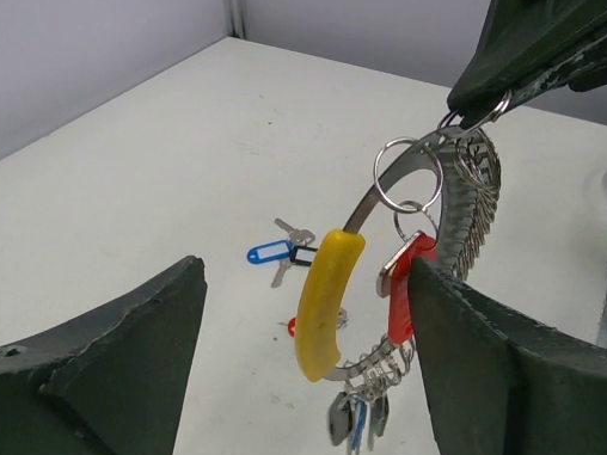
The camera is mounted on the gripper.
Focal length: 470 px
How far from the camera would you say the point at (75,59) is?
67.7 centimeters.
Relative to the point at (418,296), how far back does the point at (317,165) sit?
44.3 centimeters.
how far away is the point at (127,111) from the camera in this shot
69.3 centimeters.
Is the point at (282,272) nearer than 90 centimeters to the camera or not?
Yes.
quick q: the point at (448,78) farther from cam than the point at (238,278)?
Yes.
